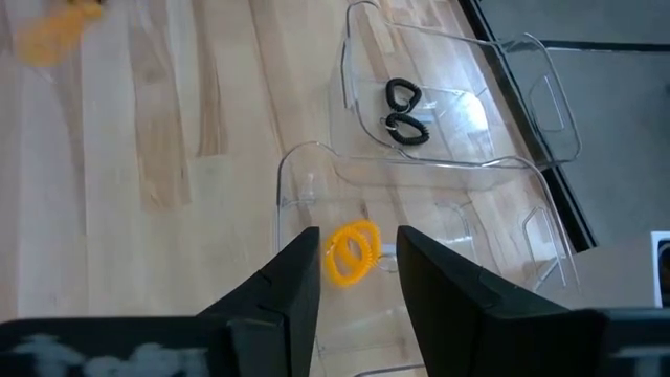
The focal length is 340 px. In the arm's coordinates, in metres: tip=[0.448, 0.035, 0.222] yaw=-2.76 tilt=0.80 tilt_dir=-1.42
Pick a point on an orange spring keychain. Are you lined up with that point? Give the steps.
Orange spring keychain: at (359, 231)
Spot straight below the gripper: (287, 304)
Error right in the image ≈ 0.067 m
Error up in the image ≈ 0.071 m
Image right, in the arm's axes = (cos(yaw), sin(yaw)) = (cos(-2.76), sin(-2.76)) = (-0.928, -0.372)
Image up, in the arm's axes = (-sin(yaw), cos(yaw)) = (0.372, -0.928)
Move = error right × image right + error up × image up = 0.067 × (-0.928, -0.372) + 0.071 × (0.372, -0.928) = (-0.036, -0.091) m
Target = tip + move = (0.448, 0.035) + (-0.036, -0.091) = (0.412, -0.056) m
Length of the move = √((-0.036)² + (-0.091)²) = 0.098 m
Lined up (within 0.02 m)? 0.098 ≥ 0.02, so no
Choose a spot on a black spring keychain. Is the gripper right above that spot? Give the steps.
Black spring keychain: at (399, 116)
Spot straight below the gripper: (287, 304)
Error right in the image ≈ 0.124 m
Error up in the image ≈ 0.223 m
Image right, in the arm's axes = (cos(yaw), sin(yaw)) = (cos(-2.76), sin(-2.76)) = (-0.928, -0.372)
Image up, in the arm's axes = (-sin(yaw), cos(yaw)) = (0.372, -0.928)
Move = error right × image right + error up × image up = 0.124 × (-0.928, -0.372) + 0.223 × (0.372, -0.928) = (-0.032, -0.253) m
Target = tip + move = (0.448, 0.035) + (-0.032, -0.253) = (0.416, -0.218) m
Length of the move = √((-0.032)² + (-0.253)²) = 0.255 m
Lined up (within 0.02 m)? 0.255 ≥ 0.02, so no
